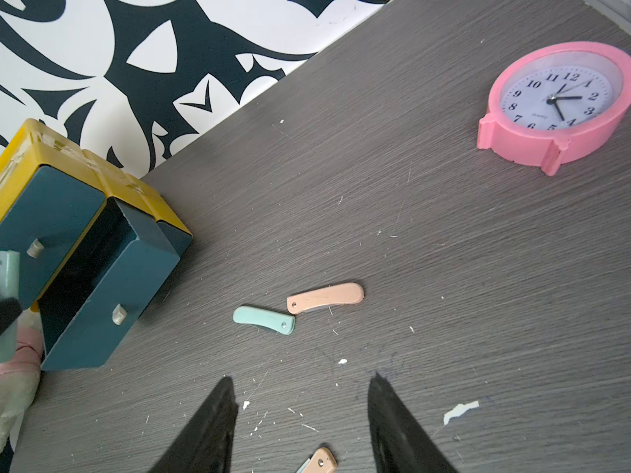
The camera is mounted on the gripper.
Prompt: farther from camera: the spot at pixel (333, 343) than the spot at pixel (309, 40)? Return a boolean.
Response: False

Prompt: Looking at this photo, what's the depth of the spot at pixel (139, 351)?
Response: 45.4 centimeters.

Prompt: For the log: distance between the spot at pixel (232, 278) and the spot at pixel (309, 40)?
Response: 43.9 centimeters.

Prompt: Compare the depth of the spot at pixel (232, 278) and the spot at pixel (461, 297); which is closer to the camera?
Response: The spot at pixel (461, 297).

